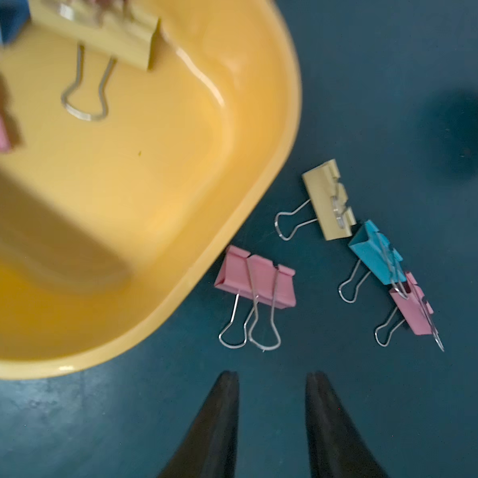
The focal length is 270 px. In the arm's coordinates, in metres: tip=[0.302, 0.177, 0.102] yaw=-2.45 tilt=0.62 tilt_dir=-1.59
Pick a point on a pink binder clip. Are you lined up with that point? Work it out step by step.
Pink binder clip: pixel (249, 277)
Where the gripper would land, going straight down: (206, 315)
Error right in the picture ~ 0.027 m
Error up in the picture ~ 0.025 m
Picture right, in the arm's axes = (cos(yaw), sin(yaw)) = (cos(-2.45), sin(-2.45)) = (-0.770, -0.638)
Picture up, in the arm's axes = (-sin(yaw), cos(yaw)) = (0.638, -0.770)
Move = error right * picture right + error up * picture up = 0.027 * (-0.770, -0.638) + 0.025 * (0.638, -0.770) = (-0.005, -0.036) m
Target = tip + move = (0.302, 0.177) + (-0.005, -0.036) = (0.297, 0.141) m
Length of the move = sqrt((-0.005)**2 + (-0.036)**2) = 0.036 m
Lined up (within 0.02 m)? 0.036 >= 0.02, so no
